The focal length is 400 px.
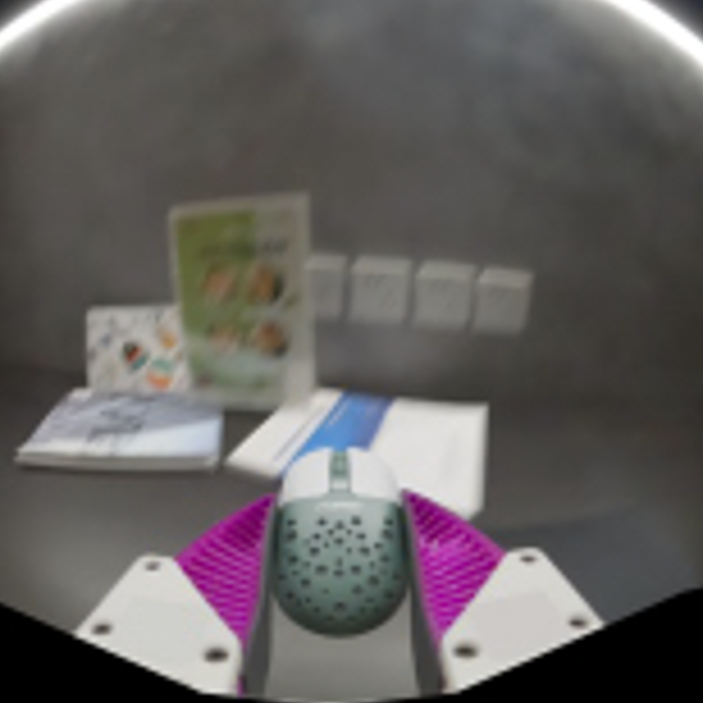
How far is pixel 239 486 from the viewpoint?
442mm

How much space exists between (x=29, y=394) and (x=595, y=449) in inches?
39.90

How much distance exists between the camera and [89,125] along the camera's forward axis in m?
0.544

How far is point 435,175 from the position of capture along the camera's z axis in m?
0.567

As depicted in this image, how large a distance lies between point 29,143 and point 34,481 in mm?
705

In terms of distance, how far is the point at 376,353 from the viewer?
658 millimetres

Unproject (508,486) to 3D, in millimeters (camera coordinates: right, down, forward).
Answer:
(204, 172, 465)

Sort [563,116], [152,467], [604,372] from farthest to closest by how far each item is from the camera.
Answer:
[604,372]
[563,116]
[152,467]

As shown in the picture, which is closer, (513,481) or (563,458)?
(513,481)

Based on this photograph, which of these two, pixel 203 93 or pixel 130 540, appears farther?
pixel 203 93

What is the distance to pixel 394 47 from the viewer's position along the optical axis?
500mm

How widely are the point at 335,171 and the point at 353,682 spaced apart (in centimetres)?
63.3

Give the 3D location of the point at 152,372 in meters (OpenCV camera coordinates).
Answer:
(-0.345, 0.037, 0.637)

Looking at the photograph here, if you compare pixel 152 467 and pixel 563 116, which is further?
pixel 563 116

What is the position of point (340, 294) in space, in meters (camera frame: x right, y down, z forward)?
(-0.017, -0.090, 0.627)

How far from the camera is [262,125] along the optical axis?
1.811 ft

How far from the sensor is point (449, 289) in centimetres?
61.6

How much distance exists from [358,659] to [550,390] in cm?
58.0

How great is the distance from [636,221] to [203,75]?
81.0 cm

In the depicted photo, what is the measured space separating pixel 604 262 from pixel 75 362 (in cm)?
104.9

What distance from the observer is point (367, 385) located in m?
0.676

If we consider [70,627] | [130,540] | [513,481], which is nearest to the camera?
[70,627]

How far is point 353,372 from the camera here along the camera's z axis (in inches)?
26.36
